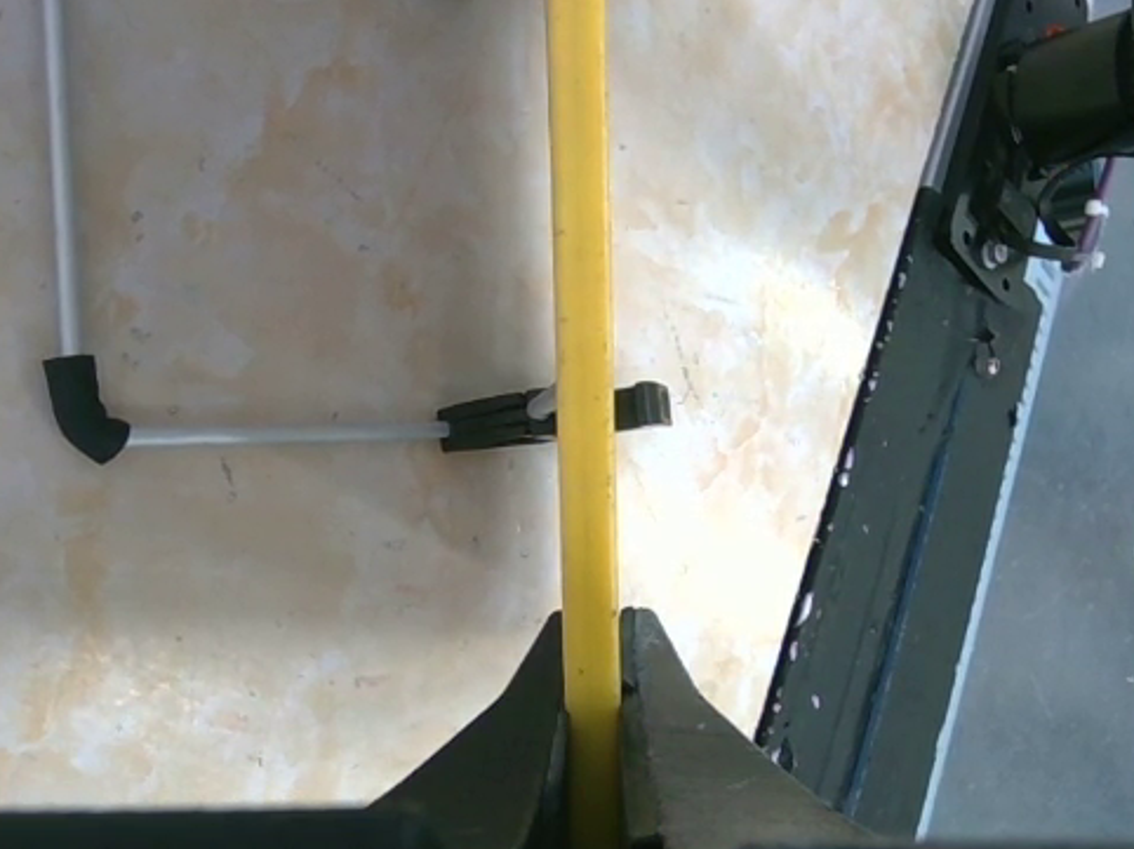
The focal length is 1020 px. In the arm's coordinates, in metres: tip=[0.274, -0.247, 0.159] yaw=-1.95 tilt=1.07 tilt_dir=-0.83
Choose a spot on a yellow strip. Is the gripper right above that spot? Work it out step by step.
Yellow strip: at (596, 650)
Where the gripper would land: (247, 592)
Offset right in the picture: about -0.024 m (as if seen from straight overhead; perspective puts the point's pixel right of the landing spot)
Offset up in the picture: about 0.001 m
Picture right, in the arm's axes = (cos(yaw), sin(yaw)) = (cos(-1.95), sin(-1.95)) = (-0.370, -0.929)
Picture up, in the arm's axes = (-sin(yaw), cos(yaw)) = (0.929, -0.370)
Move = offset right * picture right + offset up * picture up = -0.024 * (-0.370, -0.929) + 0.001 * (0.929, -0.370) = (0.010, 0.022) m
Target = tip + move = (0.274, -0.247) + (0.010, 0.022) = (0.284, -0.225) m
Length of the move = sqrt(0.010^2 + 0.022^2) = 0.024 m
Lined up (within 0.02 m)? 0.024 >= 0.02, so no
